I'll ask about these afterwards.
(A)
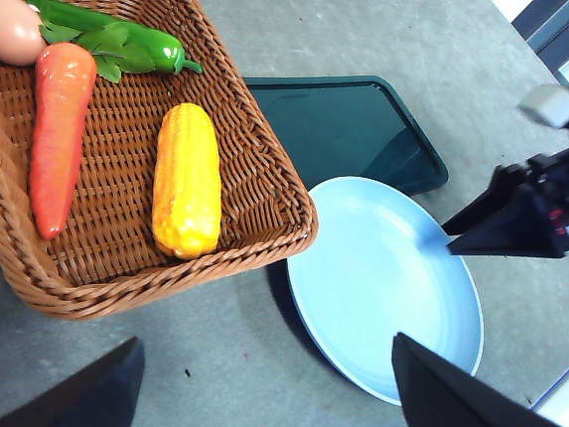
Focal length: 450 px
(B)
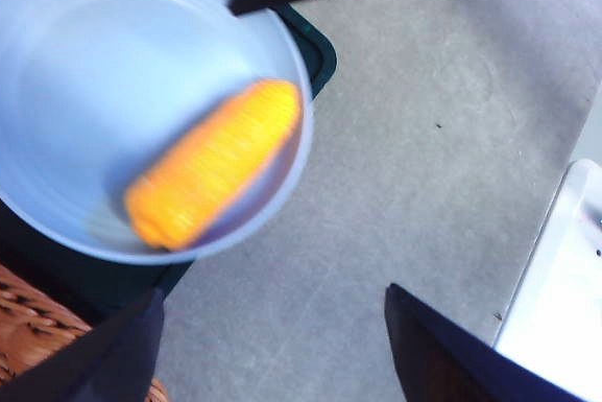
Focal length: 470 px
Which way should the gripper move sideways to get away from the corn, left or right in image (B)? Right
